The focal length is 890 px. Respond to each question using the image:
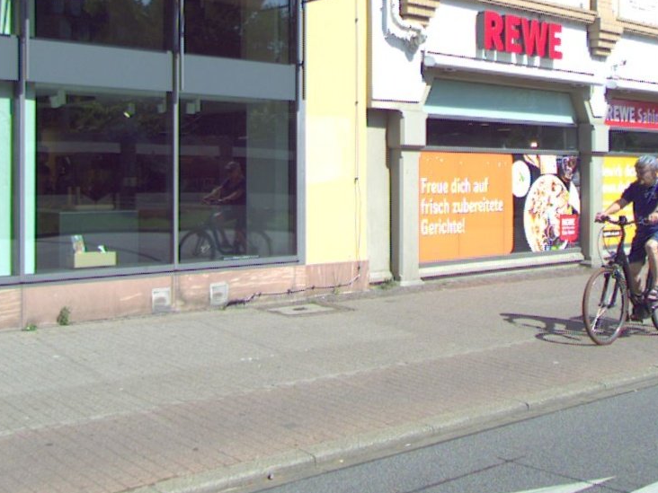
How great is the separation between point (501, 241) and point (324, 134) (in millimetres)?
4144

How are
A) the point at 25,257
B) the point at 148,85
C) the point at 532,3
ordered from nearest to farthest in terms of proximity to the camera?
the point at 25,257, the point at 148,85, the point at 532,3

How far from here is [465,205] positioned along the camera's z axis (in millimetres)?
13273

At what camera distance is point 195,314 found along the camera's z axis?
9184 millimetres

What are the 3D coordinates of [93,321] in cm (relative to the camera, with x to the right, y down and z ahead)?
(-229, 70, 862)

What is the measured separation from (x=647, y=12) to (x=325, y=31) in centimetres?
793

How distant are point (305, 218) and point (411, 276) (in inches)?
88.5

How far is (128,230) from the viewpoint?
13550 millimetres

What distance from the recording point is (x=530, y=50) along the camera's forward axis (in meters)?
13.7

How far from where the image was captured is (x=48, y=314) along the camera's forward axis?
848cm

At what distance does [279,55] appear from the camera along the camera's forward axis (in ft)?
35.2

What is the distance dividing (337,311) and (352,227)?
1.83m

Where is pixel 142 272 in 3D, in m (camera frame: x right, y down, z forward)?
(-1.93, 0.26, 9.16)

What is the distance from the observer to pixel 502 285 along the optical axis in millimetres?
12356

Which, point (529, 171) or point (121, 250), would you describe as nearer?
point (121, 250)

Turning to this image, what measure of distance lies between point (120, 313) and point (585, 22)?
9.56m

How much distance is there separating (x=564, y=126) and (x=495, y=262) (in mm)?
3254

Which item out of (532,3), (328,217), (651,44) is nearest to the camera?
(328,217)

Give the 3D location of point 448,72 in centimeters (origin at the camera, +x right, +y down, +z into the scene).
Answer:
(166, -236, 1255)

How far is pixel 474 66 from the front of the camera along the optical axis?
12779mm

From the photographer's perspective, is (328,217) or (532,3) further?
(532,3)

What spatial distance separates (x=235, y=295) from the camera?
1000cm

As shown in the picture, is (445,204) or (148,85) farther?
(445,204)
